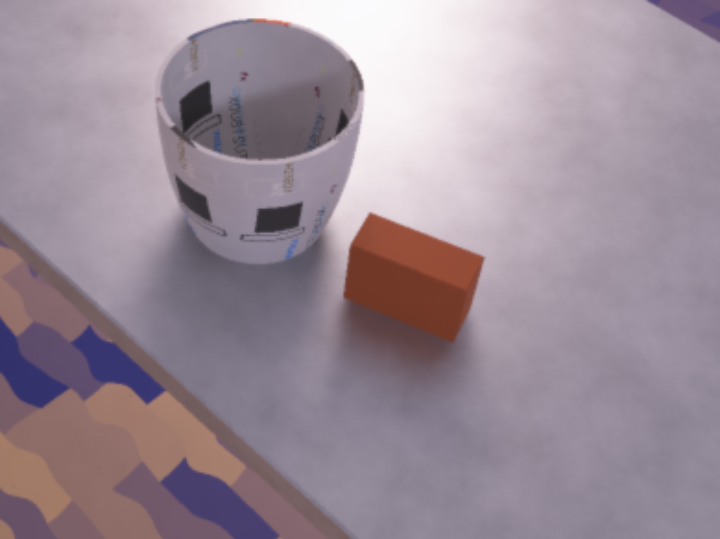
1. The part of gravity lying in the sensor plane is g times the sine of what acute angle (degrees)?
about 39°
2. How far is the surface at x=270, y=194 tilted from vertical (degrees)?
about 3°
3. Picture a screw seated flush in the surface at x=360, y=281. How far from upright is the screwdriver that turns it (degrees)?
about 90°
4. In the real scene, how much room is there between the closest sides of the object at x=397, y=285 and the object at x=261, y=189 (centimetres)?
about 2.5 cm
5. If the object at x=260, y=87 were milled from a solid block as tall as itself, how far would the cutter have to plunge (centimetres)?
about 11.3 cm
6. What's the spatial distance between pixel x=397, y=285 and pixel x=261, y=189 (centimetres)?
about 10.9 cm
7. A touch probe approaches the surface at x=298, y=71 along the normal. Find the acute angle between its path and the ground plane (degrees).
about 4°
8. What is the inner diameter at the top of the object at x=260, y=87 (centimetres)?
about 12.4 cm
